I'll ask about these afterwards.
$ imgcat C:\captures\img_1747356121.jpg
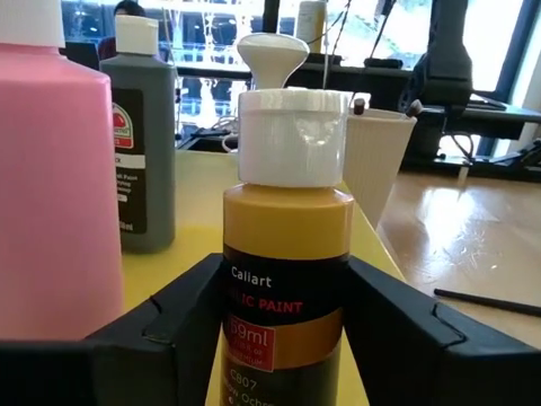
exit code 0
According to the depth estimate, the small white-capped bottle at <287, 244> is eight centimetres from the camera.
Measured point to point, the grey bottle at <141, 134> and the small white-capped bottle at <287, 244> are nineteen centimetres apart.
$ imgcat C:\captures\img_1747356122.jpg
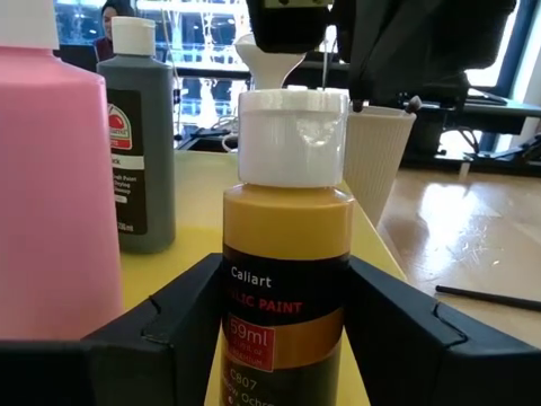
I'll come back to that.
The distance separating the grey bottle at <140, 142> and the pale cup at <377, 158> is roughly nineteen centimetres.
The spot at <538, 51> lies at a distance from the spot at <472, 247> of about three hundred twenty-nine centimetres.
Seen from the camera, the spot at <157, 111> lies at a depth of twenty-four centimetres.
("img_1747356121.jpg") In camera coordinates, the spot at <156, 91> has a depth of twenty-three centimetres.
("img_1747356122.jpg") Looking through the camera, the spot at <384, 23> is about sixteen centimetres away.
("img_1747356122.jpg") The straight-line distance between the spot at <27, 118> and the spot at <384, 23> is fourteen centimetres.
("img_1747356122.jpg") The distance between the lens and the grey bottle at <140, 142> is twenty-four centimetres.
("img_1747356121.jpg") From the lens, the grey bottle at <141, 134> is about twenty-four centimetres away.
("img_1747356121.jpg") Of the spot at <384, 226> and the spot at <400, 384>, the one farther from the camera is the spot at <384, 226>.
